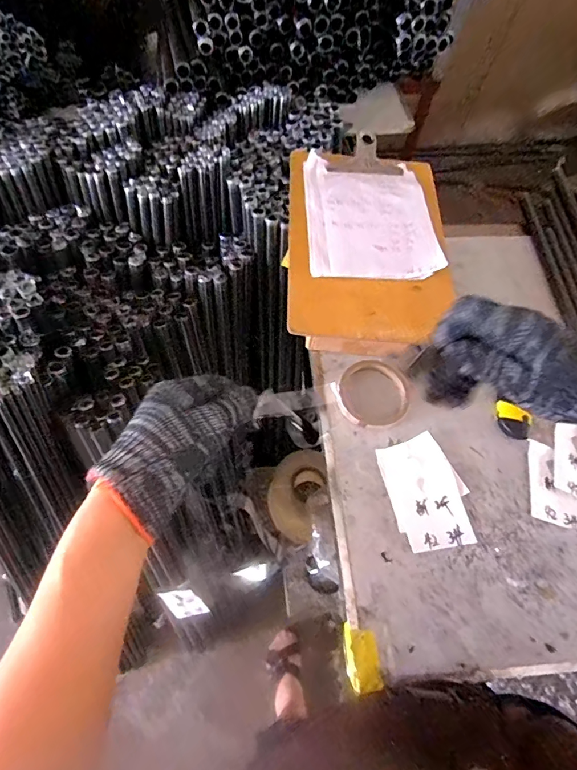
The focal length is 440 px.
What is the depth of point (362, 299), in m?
0.529
